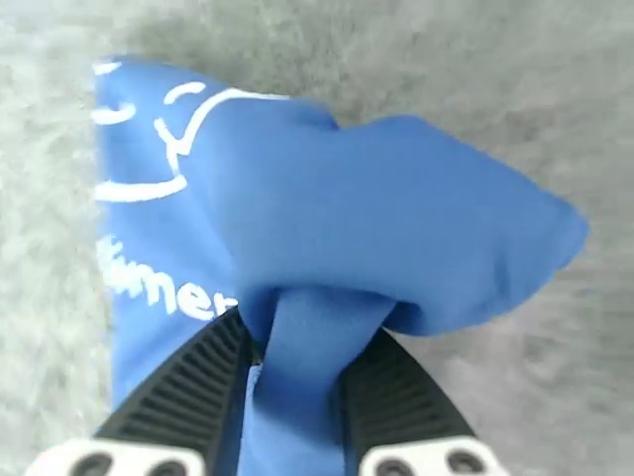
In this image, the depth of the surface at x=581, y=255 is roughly one hundred sixty-nine millimetres.
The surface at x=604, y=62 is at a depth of one hundred forty-seven millimetres.
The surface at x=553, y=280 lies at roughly one hundred seventy-two millimetres from the camera.
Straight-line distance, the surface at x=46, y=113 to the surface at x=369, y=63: one hundred twenty millimetres.
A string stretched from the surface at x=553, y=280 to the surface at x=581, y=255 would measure thirteen millimetres.
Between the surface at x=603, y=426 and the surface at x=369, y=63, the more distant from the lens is the surface at x=603, y=426.
